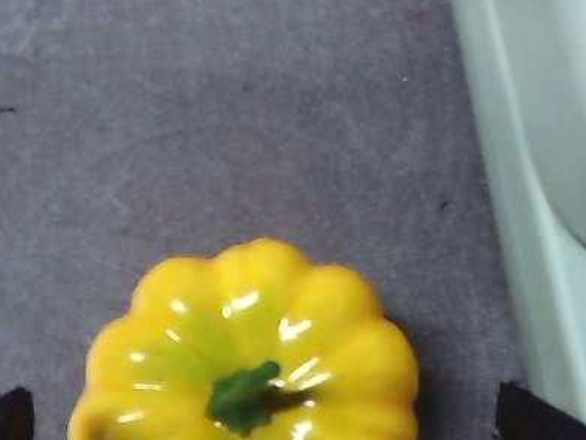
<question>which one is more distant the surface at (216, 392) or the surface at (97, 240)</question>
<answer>Of the two, the surface at (216, 392) and the surface at (97, 240), the farther is the surface at (97, 240).</answer>
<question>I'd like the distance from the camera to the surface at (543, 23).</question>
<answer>The camera is separated from the surface at (543, 23) by 5.7in.</answer>
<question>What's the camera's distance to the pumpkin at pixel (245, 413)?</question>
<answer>The estimated depth of the pumpkin at pixel (245, 413) from the camera is 5.2in.</answer>
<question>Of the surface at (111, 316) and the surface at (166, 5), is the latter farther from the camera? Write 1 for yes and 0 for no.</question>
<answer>1</answer>
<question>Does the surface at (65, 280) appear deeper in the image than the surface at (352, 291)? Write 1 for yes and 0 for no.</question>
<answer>1</answer>
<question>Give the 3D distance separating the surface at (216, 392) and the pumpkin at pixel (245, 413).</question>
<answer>A straight line from the surface at (216, 392) to the pumpkin at pixel (245, 413) would be 0.3in long.</answer>
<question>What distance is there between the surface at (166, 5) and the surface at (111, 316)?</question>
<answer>The 3D distance between the surface at (166, 5) and the surface at (111, 316) comes to 4.2in.</answer>
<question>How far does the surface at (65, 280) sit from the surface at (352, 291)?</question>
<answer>The vector from the surface at (352, 291) to the surface at (65, 280) has a length of 3.8in.</answer>
